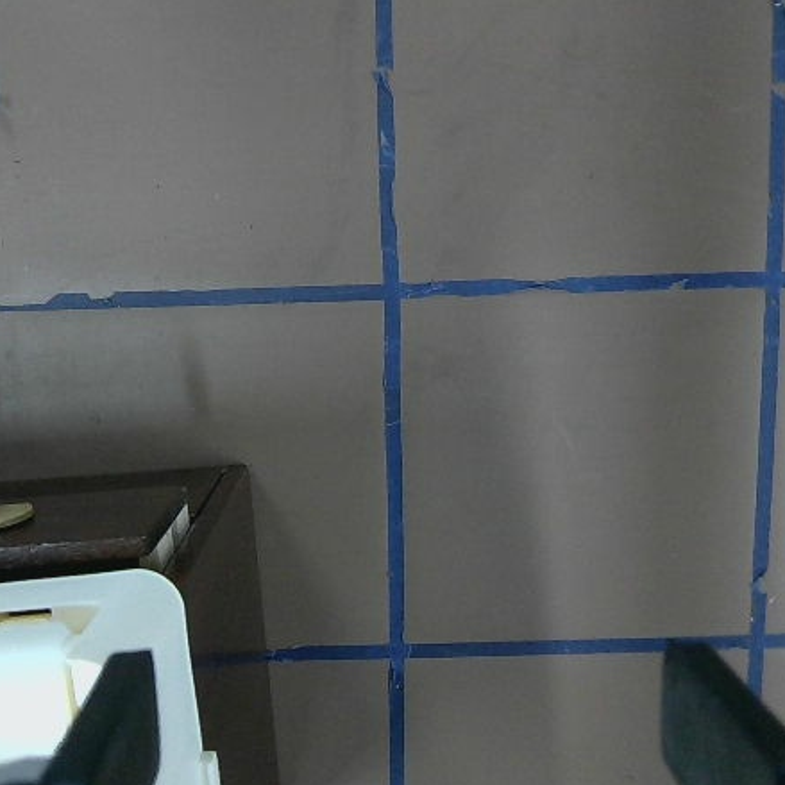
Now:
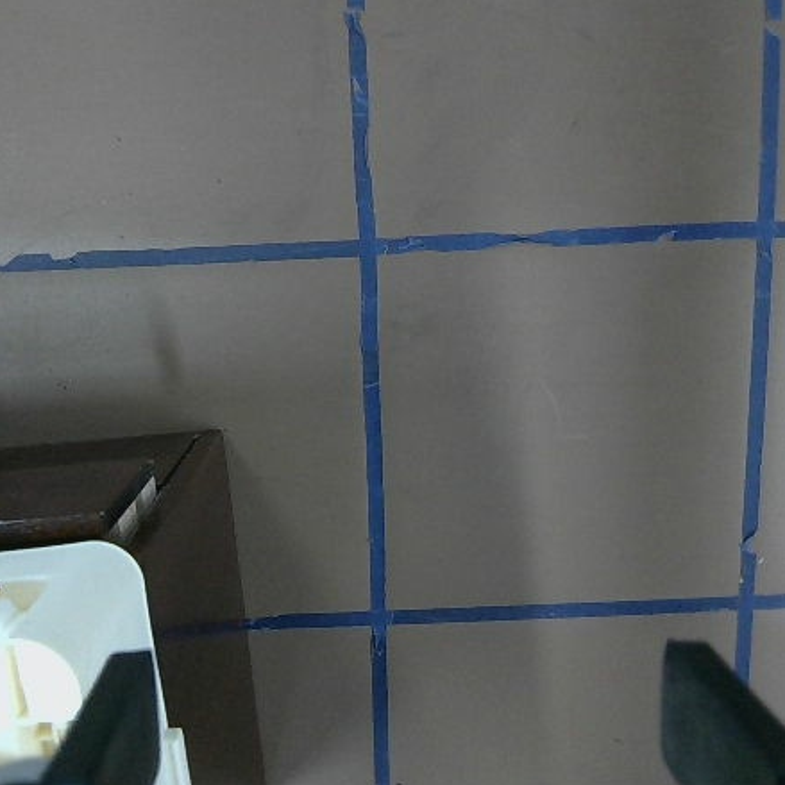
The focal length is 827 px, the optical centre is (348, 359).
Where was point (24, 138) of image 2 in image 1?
[67, 184]
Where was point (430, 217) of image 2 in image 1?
[451, 263]
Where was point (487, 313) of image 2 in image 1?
[505, 356]
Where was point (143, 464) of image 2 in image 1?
[178, 491]
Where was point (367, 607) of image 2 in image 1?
[385, 640]
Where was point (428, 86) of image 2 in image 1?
[451, 140]
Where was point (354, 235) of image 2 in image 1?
[379, 279]
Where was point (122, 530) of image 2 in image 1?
[160, 556]
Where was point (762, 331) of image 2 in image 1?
[771, 377]
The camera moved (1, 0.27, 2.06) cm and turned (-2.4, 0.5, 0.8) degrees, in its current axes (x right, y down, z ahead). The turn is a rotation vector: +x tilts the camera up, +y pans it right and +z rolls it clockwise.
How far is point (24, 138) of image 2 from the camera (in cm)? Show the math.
Same point in image 1: (67, 184)
Lens distortion: small
With the camera's turn undone = (67, 184) rotated by (2.4, -0.5, -0.8) degrees = (53, 151)
Shift in x = 53 - 24 = 29 px
Pixels from centre = 53 - 348 = -295 px
Depth = (focal length * move right - pixels from centre * move ahead) / shift = (827 * 1 - (-295) * 2.06) / 29 = (827 - (-607.7)) / 29 = 1434.7 / 29 = 49.5 cm
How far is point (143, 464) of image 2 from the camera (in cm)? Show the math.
Same point in image 1: (178, 491)
Lens distortion: small
With the camera's turn undone = (178, 491) rotated by (2.4, -0.5, -0.8) degrees = (173, 458)
Shift in x = 173 - 143 = 30 px
Pixels from centre = 173 - 348 = -175 px
Depth = (focal length * move right - pixels from centre * move ahead) / shift = (827 * 1 - (-175) * 2.06) / 30 = (827 - (-360.5)) / 30 = 1187.5 / 30 = 39.6 cm
